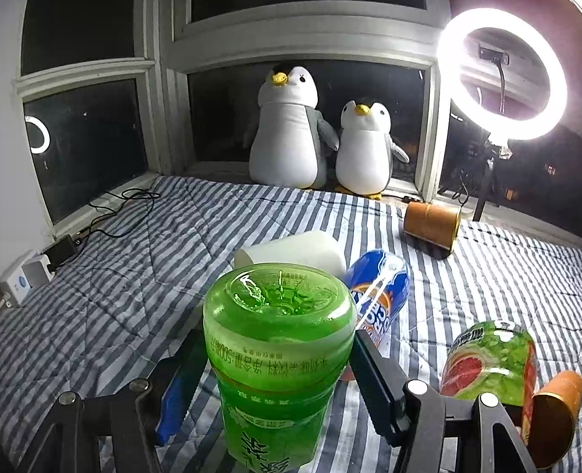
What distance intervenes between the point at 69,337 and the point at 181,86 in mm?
694

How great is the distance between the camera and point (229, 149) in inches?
28.46

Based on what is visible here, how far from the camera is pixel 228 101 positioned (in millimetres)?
647

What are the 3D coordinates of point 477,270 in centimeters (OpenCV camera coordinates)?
(27.6, 4.1, 31.6)

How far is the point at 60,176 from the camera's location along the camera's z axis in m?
0.420

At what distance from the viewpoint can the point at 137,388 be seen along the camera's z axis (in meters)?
0.064

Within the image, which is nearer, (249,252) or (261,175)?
(249,252)

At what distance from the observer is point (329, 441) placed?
0.472 feet

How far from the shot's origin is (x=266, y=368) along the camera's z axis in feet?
0.251

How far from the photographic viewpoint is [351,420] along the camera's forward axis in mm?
158

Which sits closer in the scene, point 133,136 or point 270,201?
point 270,201

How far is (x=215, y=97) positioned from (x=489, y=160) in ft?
2.282

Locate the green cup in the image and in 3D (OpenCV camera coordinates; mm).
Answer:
(278, 362), at (-4, 39, 77)

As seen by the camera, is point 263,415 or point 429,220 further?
point 429,220

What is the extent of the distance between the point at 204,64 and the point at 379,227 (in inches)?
23.21

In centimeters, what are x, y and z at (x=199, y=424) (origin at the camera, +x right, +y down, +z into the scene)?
(-6.7, 13.9, 15.1)

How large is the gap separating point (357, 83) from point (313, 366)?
0.614 metres

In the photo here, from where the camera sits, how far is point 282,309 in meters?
0.091
